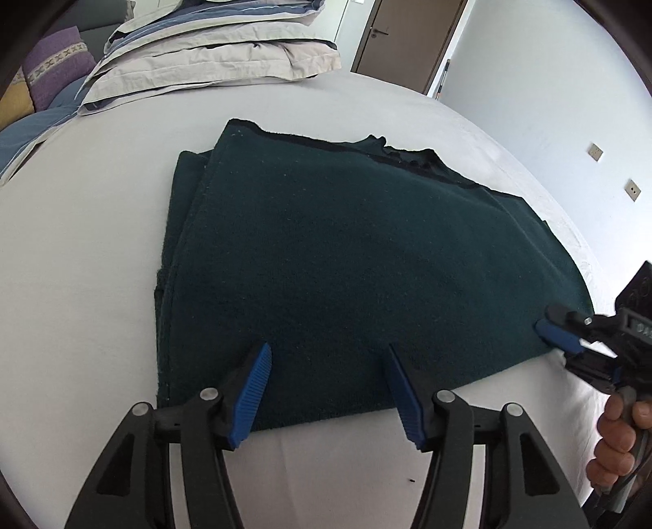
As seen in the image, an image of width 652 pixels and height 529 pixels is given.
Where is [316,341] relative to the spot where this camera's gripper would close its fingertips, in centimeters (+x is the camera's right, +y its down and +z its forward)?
(-0.6, -0.5, -0.8)

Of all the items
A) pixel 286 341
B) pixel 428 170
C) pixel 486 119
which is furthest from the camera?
pixel 486 119

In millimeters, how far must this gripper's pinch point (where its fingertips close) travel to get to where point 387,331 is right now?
34

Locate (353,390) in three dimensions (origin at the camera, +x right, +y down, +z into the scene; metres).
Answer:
(0.012, 0.054, 0.115)

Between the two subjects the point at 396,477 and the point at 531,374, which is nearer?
the point at 396,477

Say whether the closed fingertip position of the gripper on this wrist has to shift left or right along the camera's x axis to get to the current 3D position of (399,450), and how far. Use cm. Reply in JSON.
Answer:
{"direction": "right", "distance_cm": 3.8}

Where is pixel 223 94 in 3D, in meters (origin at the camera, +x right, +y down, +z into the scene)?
(-0.211, -0.381, 0.366)

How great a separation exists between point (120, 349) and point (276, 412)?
0.309ft

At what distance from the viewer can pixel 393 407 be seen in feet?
0.384

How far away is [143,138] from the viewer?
22.5 cm

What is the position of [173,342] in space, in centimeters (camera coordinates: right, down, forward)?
(-7.4, 2.9, 10.1)

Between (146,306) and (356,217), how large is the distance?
149 millimetres

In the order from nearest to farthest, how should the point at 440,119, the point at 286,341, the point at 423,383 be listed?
the point at 423,383 → the point at 286,341 → the point at 440,119

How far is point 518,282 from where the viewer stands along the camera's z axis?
7.29 inches

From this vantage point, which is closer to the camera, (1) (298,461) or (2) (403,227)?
(1) (298,461)

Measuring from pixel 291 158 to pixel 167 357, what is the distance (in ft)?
0.610

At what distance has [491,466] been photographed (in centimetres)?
4.9

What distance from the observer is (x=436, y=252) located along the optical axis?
6.77 inches

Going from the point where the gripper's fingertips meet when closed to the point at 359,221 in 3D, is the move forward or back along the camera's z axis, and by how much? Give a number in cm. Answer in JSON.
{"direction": "forward", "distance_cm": 4.0}

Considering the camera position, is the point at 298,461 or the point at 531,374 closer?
the point at 298,461

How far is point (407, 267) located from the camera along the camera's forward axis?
15.8 cm

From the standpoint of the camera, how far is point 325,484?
0.090 meters

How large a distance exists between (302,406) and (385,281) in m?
0.086

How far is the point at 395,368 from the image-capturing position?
0.099 meters

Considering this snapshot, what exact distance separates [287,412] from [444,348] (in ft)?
0.319

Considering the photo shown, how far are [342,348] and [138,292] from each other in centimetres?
12.6

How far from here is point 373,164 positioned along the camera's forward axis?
0.740ft
